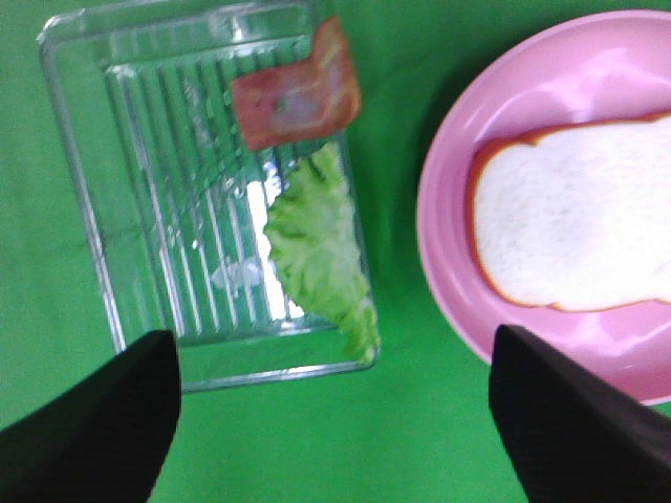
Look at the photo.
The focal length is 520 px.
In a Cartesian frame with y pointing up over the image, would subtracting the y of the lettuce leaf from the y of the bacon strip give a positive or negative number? Positive
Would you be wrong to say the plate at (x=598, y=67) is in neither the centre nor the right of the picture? Yes
